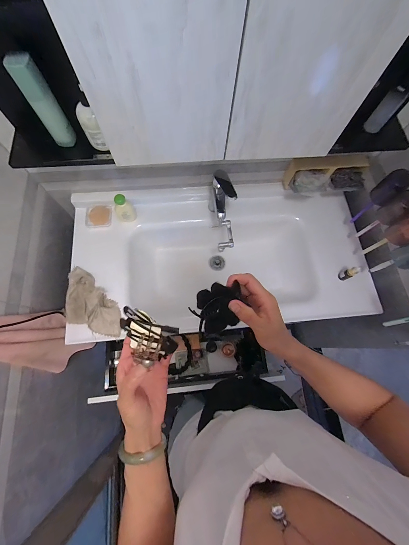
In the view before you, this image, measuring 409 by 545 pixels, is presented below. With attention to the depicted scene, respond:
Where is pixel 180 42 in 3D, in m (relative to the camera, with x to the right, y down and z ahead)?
(-0.035, -0.326, 0.318)

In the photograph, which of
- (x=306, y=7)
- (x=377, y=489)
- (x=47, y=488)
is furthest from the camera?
(x=47, y=488)

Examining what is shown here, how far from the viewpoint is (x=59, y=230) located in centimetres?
81.6

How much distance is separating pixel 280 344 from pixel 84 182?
0.80 meters

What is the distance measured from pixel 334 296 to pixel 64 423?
1.01 m

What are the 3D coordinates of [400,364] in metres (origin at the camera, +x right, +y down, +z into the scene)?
(1.155, 0.544, 1.325)

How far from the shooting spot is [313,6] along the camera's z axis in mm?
301

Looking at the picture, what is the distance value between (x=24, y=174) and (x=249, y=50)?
670mm

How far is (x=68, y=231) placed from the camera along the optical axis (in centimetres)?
86.0

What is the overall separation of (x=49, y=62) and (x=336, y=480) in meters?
0.75

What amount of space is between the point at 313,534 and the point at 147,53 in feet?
1.93

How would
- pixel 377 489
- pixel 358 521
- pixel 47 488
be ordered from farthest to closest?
pixel 47 488, pixel 377 489, pixel 358 521

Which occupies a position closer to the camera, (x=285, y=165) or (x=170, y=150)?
(x=170, y=150)

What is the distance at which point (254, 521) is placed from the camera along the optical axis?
0.716 feet

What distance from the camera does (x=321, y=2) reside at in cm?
29.9

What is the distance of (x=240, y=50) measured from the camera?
338 mm

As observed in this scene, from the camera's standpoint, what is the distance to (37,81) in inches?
16.20

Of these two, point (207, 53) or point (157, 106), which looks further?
point (157, 106)

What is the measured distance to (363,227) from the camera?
786 millimetres

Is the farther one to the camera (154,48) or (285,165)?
(285,165)

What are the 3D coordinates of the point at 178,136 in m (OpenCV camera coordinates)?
(-0.052, -0.277, 0.458)

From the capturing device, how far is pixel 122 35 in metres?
0.30

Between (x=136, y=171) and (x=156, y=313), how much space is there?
49.0 cm
